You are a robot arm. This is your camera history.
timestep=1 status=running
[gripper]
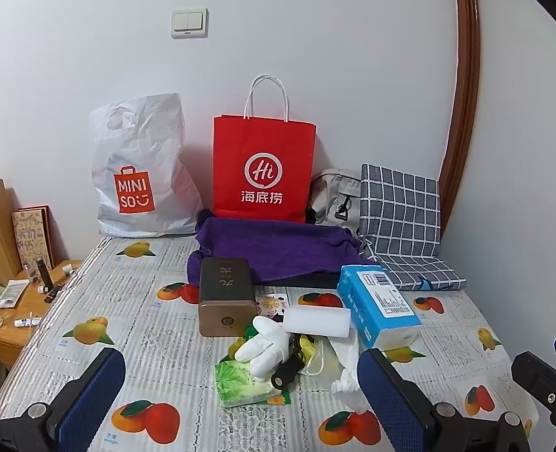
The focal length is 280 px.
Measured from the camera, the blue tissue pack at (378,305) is 40.3 centimetres away.
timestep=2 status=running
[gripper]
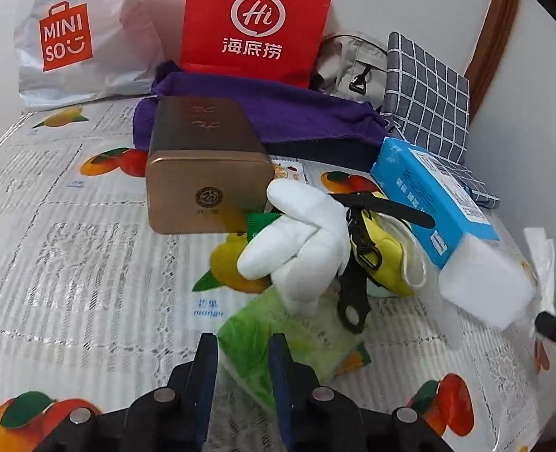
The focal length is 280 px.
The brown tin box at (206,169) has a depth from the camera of 16.2 centimetres.
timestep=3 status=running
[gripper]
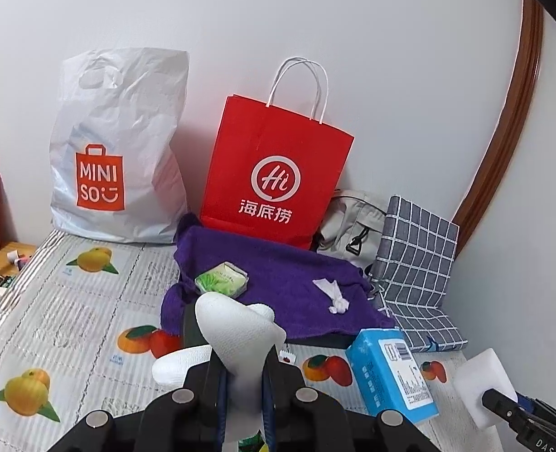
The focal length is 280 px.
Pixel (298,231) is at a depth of 54.0 centimetres.
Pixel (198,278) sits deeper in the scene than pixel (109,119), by 8.4 centimetres.
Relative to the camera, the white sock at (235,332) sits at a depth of 8.7 centimetres.
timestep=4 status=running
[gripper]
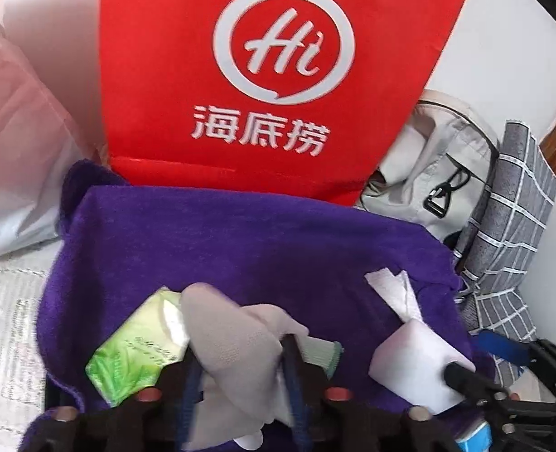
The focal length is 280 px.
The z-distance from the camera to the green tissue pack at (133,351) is 12.4 centimetres.
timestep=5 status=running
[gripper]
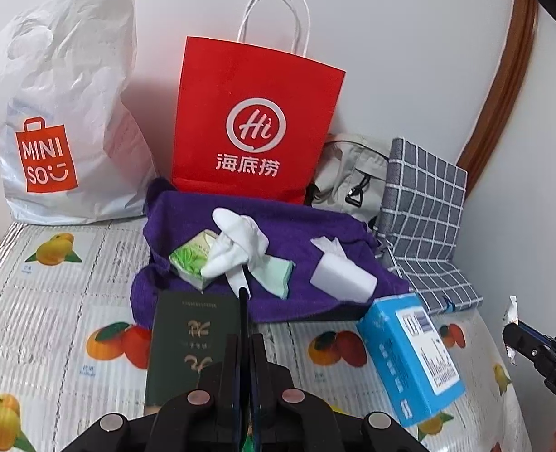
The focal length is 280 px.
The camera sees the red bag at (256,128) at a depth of 38.9 centimetres.
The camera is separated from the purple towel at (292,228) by 47.2 centimetres.
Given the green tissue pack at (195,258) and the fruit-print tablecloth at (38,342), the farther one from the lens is the green tissue pack.
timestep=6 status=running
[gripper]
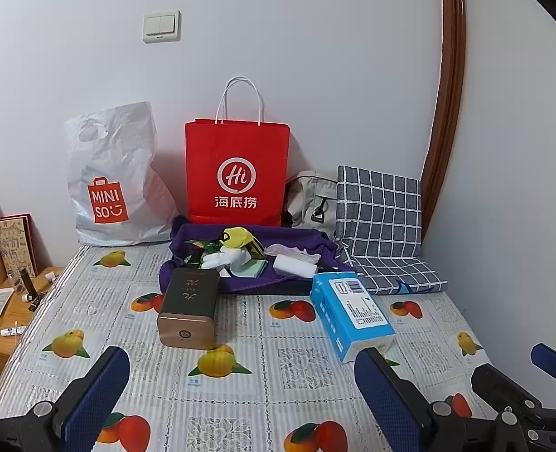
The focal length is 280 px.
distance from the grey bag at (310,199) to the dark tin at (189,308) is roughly 42.6 centimetres
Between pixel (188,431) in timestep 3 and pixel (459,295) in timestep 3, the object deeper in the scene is pixel (459,295) in timestep 3.
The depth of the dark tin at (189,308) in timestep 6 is 36.3 centimetres.
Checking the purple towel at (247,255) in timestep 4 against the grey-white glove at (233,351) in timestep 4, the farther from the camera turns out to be the purple towel.
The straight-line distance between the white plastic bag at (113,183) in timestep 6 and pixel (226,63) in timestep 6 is 39.0 centimetres.
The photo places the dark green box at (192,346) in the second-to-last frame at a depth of 19.7 centimetres.
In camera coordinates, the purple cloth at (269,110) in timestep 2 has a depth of 40.8 centimetres.
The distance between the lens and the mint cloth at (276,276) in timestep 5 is 36.3 centimetres.
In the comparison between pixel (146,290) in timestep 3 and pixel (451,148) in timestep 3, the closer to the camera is pixel (146,290) in timestep 3.
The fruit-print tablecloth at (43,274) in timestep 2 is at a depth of 13.4 centimetres.
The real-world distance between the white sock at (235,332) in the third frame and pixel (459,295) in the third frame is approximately 85.1 centimetres.
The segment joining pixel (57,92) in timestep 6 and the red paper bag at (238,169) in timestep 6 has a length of 55.5 centimetres.
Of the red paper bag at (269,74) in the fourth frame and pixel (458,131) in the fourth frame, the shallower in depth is the red paper bag at (269,74) in the fourth frame.
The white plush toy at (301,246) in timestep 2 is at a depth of 14.0 centimetres.
